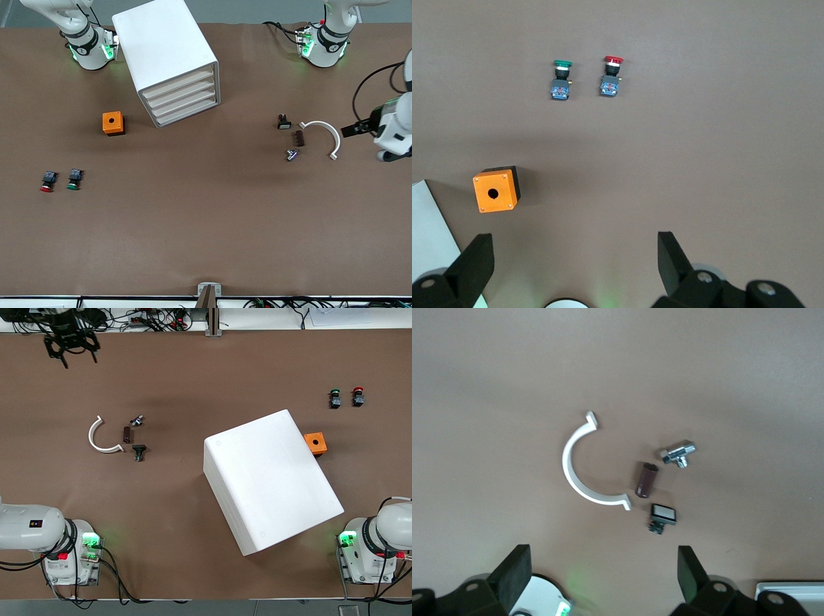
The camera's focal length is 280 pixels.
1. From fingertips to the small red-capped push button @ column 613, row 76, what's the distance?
450 mm
